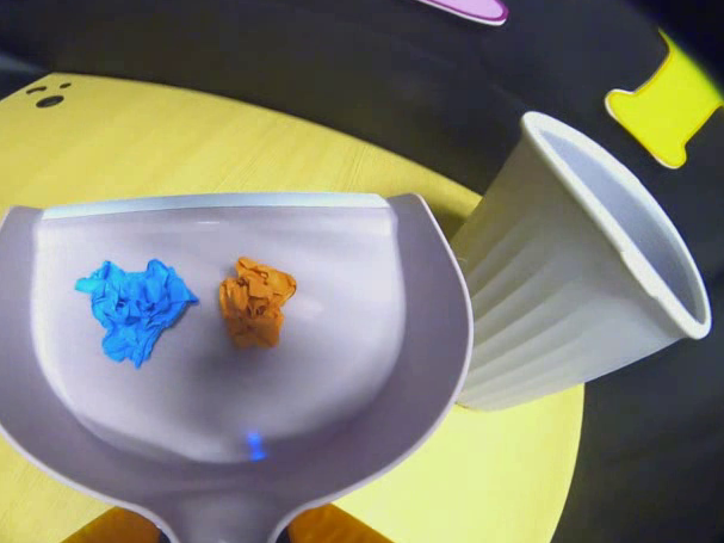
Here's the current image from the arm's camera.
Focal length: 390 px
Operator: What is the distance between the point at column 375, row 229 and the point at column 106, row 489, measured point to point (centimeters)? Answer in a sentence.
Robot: The distance of the point at column 375, row 229 from the point at column 106, row 489 is about 16.7cm.
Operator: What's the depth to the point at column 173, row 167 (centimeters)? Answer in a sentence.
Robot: The estimated depth of the point at column 173, row 167 from the camera is 28.3cm.
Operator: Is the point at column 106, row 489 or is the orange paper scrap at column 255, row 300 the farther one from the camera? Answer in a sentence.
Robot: In this photo, of the point at column 106, row 489 and the orange paper scrap at column 255, row 300, the more distant one is the orange paper scrap at column 255, row 300.
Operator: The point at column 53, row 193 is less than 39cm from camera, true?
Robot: yep
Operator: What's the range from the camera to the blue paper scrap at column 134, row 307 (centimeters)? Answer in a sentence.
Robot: As far as I can tell, the blue paper scrap at column 134, row 307 is 13.7cm from the camera.
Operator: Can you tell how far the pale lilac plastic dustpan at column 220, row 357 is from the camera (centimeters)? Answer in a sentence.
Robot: In this image, the depth of the pale lilac plastic dustpan at column 220, row 357 is roughly 14.1cm.
